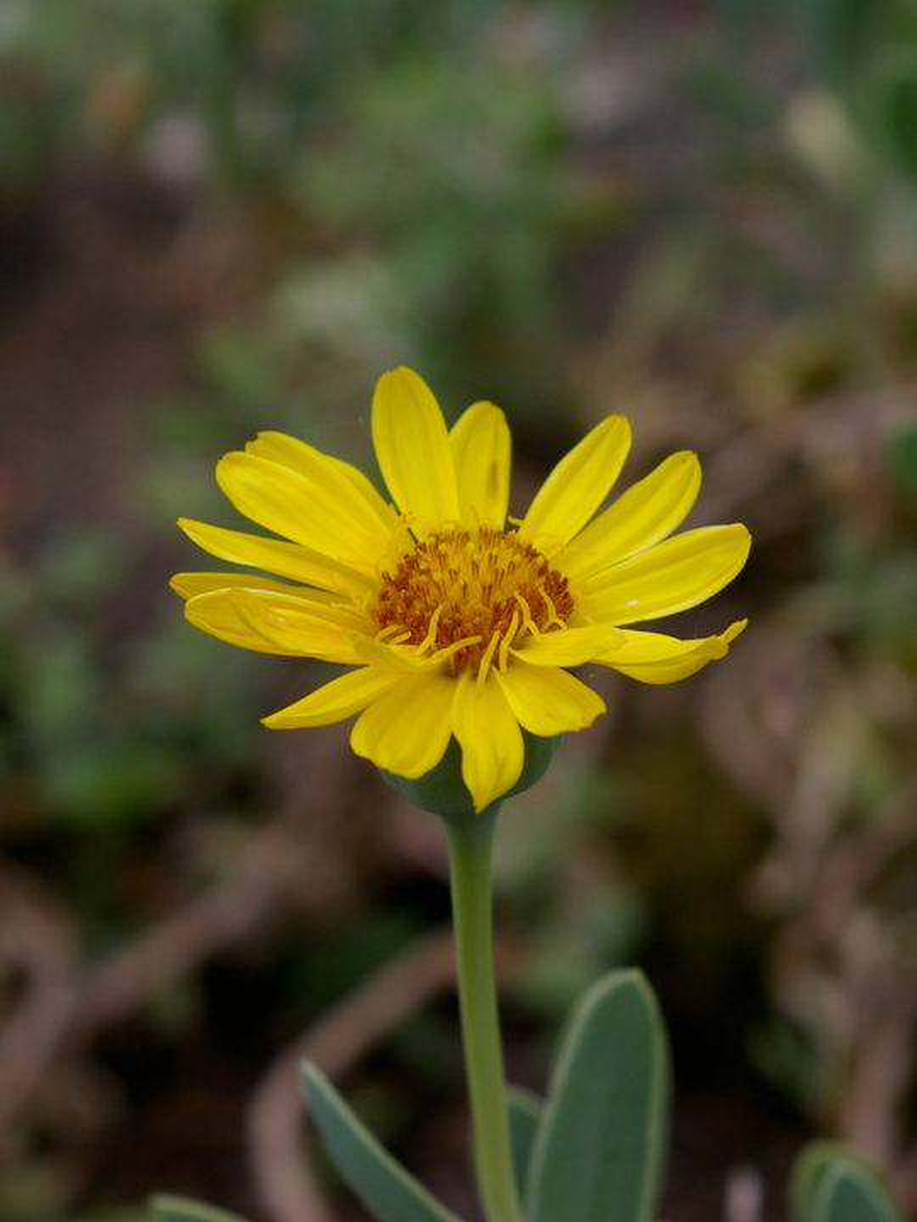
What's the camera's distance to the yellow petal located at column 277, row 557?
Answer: 15.7 cm
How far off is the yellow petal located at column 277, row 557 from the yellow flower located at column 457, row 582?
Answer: 1.6 cm
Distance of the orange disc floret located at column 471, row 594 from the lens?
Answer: 15.7 cm
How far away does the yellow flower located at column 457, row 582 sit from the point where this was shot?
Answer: 15.6 cm
